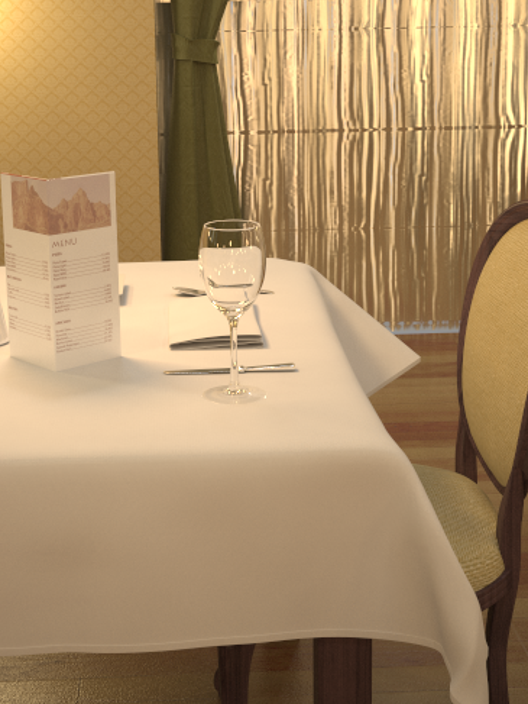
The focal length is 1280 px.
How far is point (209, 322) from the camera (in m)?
2.039
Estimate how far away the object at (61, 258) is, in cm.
183.2
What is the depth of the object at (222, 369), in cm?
180.0
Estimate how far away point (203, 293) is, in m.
2.260
